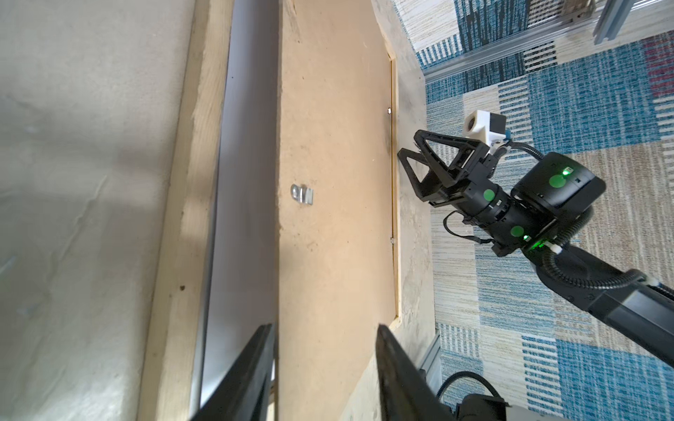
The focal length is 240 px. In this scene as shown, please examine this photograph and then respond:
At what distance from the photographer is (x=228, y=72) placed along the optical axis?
155 mm

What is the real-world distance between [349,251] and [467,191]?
8.22 inches

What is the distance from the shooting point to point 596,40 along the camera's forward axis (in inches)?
20.89

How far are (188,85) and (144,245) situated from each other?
89 millimetres

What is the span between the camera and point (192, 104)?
0.139 meters

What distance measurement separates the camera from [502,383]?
57.5 centimetres

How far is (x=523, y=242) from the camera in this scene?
13.03 inches

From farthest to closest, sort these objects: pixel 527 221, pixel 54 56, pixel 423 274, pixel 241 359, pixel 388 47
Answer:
pixel 423 274
pixel 388 47
pixel 527 221
pixel 54 56
pixel 241 359

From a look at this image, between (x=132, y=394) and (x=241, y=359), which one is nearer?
(x=241, y=359)

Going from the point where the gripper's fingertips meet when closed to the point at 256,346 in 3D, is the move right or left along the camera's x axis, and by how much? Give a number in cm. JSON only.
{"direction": "left", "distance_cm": 2.2}

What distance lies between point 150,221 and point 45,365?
6.2cm

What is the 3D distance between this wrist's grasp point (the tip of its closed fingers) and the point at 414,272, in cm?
45.4

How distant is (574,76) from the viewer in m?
0.558

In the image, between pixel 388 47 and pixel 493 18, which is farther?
pixel 493 18

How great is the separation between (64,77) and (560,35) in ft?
2.978

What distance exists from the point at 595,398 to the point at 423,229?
45.5 centimetres

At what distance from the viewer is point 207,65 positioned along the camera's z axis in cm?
14.6

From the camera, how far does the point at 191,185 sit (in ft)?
0.440

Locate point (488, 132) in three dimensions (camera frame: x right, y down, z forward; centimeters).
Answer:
(24.4, -9.9, 35.0)

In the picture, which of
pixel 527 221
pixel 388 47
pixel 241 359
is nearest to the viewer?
pixel 241 359

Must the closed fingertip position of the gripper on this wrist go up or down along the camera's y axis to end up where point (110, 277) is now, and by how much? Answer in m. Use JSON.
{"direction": "up", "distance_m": 0.019}

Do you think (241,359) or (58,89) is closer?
(241,359)

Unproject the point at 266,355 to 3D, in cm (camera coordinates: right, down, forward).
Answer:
(-2.1, 5.2, 8.5)

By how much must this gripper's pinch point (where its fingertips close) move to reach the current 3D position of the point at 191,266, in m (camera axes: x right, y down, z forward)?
(-0.074, -0.018, 0.037)

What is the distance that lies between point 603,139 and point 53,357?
2.836 feet

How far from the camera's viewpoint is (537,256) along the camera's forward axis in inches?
12.24

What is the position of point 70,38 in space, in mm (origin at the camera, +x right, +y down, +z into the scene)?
(-112, -68, 103)
